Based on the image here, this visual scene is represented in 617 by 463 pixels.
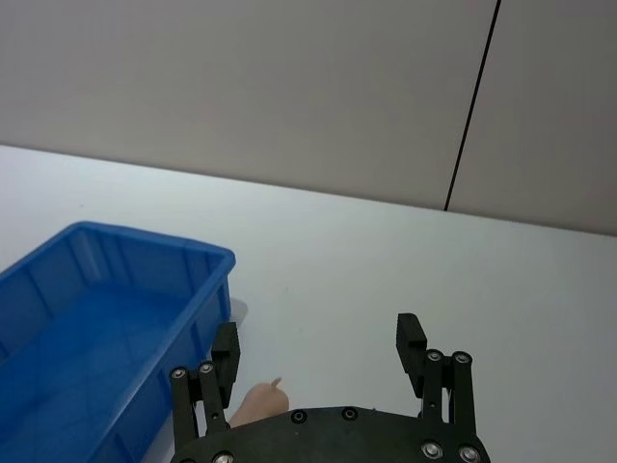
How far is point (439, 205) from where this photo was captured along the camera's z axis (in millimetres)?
547

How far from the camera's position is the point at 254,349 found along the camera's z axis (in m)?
0.343

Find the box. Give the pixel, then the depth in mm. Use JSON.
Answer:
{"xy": [96, 327], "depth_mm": 355}

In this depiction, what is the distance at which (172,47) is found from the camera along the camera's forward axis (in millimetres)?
531

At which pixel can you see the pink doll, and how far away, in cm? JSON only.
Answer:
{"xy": [254, 403], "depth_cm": 25.0}

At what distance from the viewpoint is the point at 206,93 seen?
0.554 metres

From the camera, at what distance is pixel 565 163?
468mm

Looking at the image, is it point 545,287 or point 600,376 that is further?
point 545,287

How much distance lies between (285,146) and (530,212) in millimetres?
355

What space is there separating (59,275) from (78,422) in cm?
14.2

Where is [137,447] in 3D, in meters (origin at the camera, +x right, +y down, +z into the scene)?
(-0.114, 0.145, 0.254)

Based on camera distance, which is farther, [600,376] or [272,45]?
[272,45]

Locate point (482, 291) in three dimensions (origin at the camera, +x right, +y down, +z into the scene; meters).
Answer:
(0.189, 0.064, 0.407)

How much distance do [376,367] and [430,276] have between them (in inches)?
5.66

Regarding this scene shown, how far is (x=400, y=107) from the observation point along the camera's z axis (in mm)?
488

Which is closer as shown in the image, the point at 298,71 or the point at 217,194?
the point at 298,71

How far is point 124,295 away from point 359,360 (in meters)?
0.245

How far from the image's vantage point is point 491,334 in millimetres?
358

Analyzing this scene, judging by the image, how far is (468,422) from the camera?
0.126 meters
